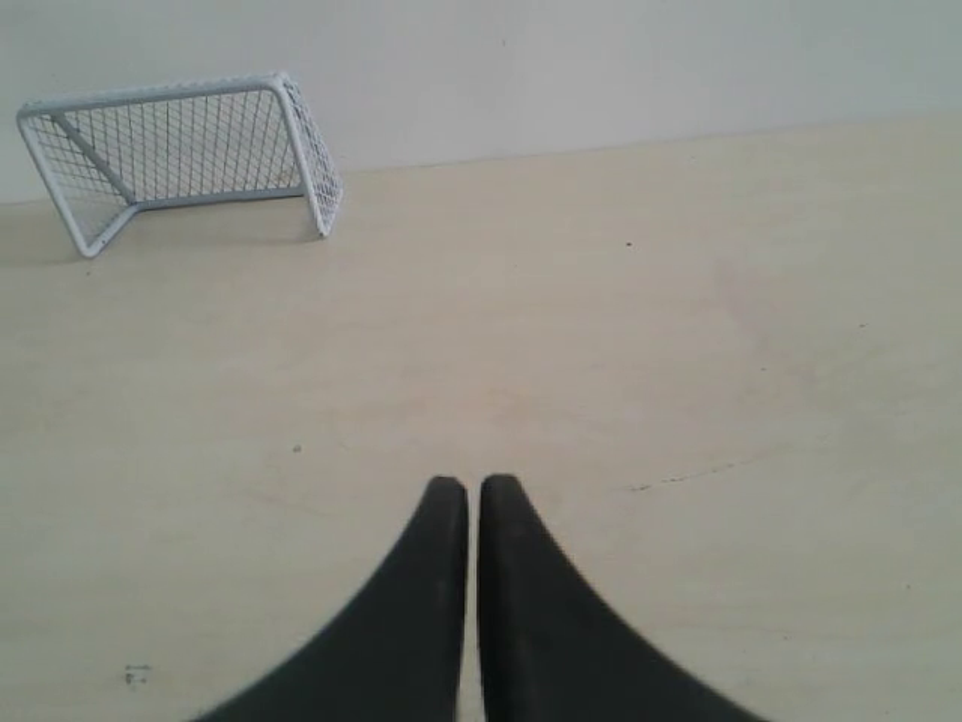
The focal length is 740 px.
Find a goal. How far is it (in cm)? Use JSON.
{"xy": [182, 151], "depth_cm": 67.1}
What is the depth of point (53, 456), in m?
0.419
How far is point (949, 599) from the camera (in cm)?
28.2
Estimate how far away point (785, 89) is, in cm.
64.5
